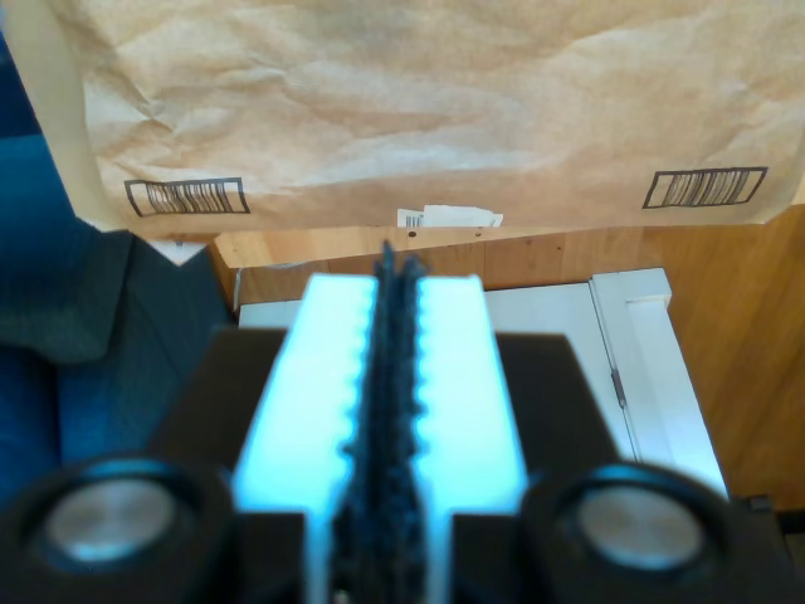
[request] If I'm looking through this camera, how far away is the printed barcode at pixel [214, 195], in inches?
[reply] 20.1 in
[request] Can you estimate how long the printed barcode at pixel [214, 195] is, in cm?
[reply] 7.4 cm
